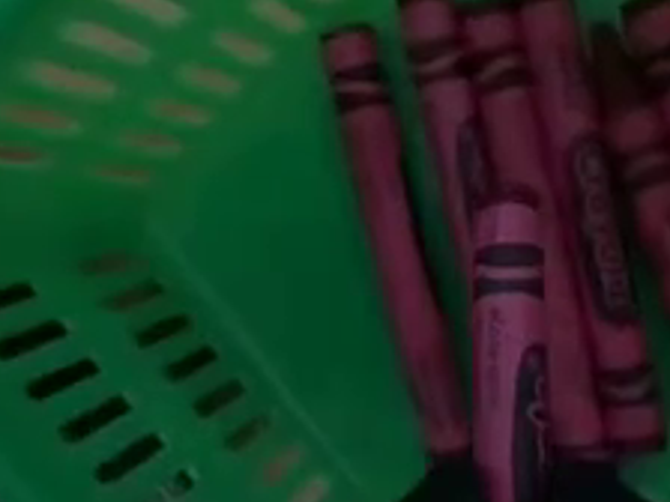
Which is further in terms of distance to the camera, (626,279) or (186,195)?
(186,195)

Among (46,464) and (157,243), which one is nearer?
(46,464)

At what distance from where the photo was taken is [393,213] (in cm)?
15.0

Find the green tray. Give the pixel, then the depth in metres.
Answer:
[70, 243], 0.155 metres

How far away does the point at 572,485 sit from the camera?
3.67 inches

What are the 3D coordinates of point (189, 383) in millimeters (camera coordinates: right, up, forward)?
(-23, -21, 156)

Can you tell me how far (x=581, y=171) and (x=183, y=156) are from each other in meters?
0.065

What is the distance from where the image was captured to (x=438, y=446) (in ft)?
0.493

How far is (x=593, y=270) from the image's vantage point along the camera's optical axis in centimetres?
13.6

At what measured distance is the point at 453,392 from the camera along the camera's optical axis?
0.485 feet

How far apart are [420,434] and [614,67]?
0.207 ft

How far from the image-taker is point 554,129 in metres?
0.139

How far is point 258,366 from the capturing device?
16.6cm

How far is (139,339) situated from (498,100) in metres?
0.067

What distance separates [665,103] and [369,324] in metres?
0.058

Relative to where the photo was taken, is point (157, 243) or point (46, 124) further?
point (157, 243)

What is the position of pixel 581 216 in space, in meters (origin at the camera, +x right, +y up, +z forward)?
(0.035, 0.005, 0.137)

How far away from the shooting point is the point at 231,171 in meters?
0.165
